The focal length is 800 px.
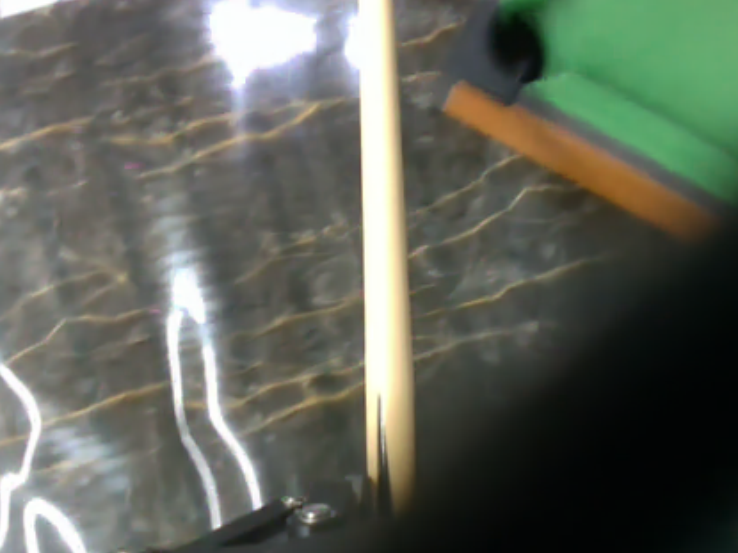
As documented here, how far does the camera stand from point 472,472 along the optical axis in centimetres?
43.3

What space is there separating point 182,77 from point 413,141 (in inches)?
5.11

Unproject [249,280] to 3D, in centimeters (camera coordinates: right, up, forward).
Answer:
(-6.4, -0.2, 43.7)

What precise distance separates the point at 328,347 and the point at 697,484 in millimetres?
217

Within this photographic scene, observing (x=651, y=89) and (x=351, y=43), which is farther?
(x=351, y=43)

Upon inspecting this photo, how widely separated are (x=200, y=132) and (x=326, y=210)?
80 millimetres

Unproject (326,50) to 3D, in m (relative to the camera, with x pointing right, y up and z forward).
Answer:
(-0.023, 0.124, 0.441)

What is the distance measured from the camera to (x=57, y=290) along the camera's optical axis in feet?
1.43

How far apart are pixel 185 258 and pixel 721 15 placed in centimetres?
30.0

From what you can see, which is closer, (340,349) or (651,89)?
(651,89)

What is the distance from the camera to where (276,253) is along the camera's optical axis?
1.436ft

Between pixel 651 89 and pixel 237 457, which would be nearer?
pixel 651 89

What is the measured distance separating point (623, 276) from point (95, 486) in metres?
0.30

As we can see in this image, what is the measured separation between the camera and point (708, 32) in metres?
0.39

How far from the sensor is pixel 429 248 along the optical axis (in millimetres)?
439

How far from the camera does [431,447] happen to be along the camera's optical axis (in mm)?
437

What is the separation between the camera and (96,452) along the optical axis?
43.3 cm

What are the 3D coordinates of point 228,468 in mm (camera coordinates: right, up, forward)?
(-75, -102, 434)

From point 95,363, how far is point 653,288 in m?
0.30

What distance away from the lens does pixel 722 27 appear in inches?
15.26

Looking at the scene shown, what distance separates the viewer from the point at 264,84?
44.0cm
